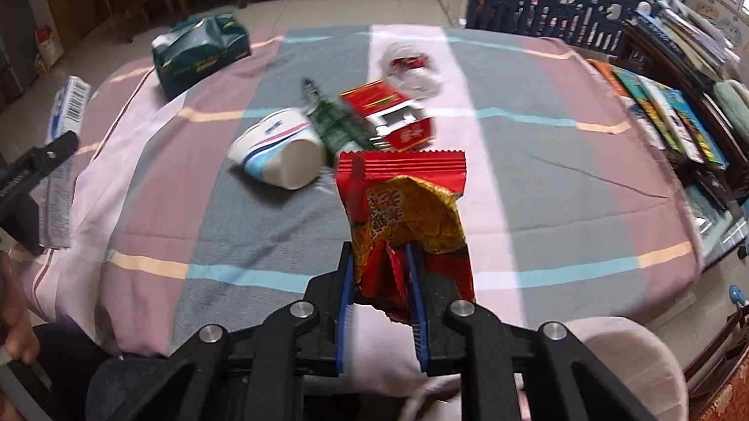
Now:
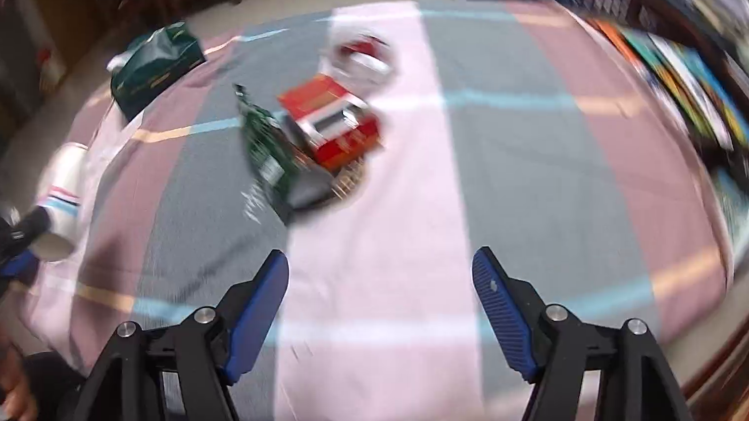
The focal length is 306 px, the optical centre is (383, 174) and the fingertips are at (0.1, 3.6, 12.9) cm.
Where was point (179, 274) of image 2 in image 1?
[246, 241]
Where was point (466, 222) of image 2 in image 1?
[501, 205]
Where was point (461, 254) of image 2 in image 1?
[499, 228]
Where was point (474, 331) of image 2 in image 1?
[514, 285]
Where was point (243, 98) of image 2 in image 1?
[314, 90]
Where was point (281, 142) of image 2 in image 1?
[361, 128]
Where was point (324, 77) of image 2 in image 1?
[384, 83]
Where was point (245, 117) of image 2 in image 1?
[317, 107]
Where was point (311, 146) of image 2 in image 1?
[379, 136]
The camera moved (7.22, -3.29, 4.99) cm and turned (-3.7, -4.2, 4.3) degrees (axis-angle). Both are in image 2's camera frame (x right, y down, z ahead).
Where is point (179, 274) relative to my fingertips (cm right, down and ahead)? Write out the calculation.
In image 1: (246, 241)
Lens distortion: too large to triangulate
Depth ≈ 20.0 cm
Right of the camera ≈ -16.8 cm
Down from the camera ≈ 8.2 cm
From the fingertips = (right, down, depth) - fingertips = (-16.8, 8.2, 20.0) - (0.1, 3.6, 12.9) = (-16.9, 4.6, 7.1) cm
Between the fingers? no
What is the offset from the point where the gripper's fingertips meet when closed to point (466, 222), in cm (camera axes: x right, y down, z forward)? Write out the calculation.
In image 1: (501, 205)
Lens distortion: too large to triangulate
Depth ≈ 21.3 cm
Right of the camera ≈ 6.0 cm
Down from the camera ≈ 3.5 cm
From the fingertips = (right, down, depth) - fingertips = (6.0, 3.5, 21.3) - (0.1, 3.6, 12.9) = (5.9, -0.1, 8.4) cm
Between the fingers? no
